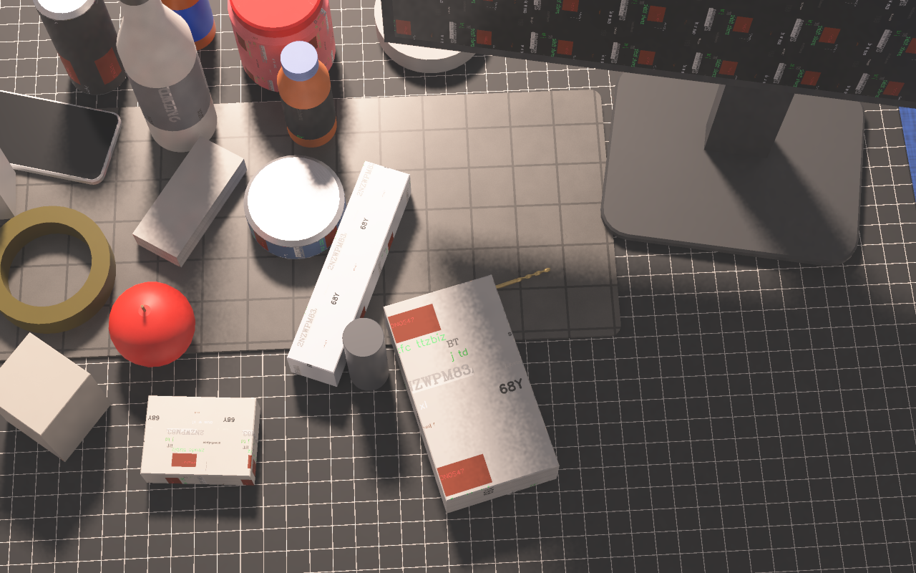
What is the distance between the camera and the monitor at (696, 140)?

Approximately 1.32 m.

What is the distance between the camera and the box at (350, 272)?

Approximately 1.25 m.

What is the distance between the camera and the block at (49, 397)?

Approximately 1.17 m.

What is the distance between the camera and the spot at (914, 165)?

Approximately 2.02 m.

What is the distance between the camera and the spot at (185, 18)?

Approximately 1.32 m.

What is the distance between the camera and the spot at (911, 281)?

Approximately 1.29 m.

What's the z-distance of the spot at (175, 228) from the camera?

Approximately 1.28 m.

